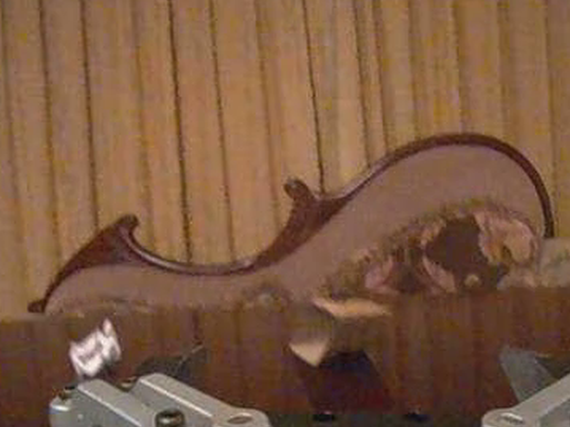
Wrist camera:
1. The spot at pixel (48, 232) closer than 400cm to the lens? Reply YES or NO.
YES
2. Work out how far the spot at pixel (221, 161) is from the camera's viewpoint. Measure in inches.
100.7in
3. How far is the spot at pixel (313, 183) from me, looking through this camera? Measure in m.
2.495m
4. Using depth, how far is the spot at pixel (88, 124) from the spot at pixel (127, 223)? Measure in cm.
70.8cm
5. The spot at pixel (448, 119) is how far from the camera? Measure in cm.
247.3cm
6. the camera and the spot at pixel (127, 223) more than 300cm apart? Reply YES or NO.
NO
